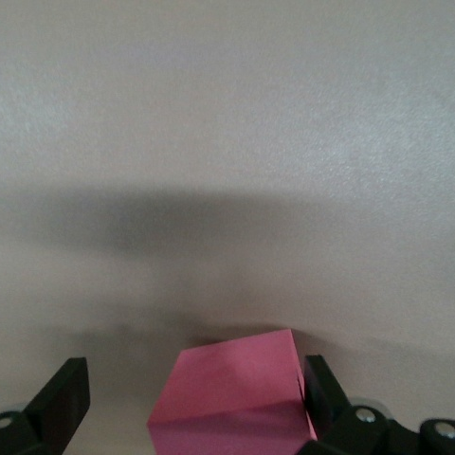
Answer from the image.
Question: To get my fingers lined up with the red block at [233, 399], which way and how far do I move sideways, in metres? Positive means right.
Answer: +0.015

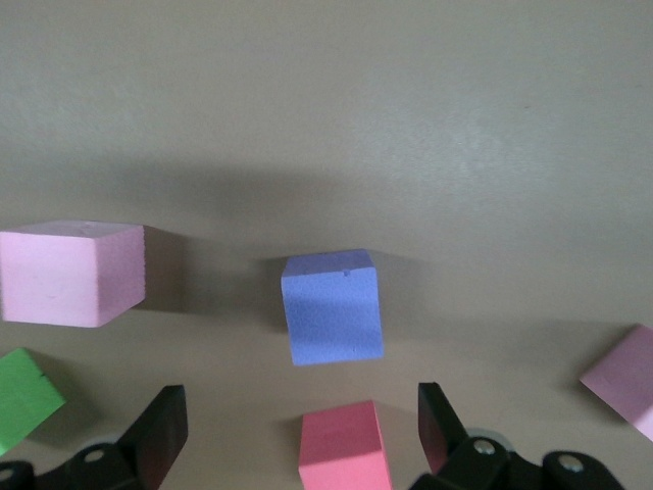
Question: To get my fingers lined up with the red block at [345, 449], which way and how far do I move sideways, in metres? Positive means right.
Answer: +0.023

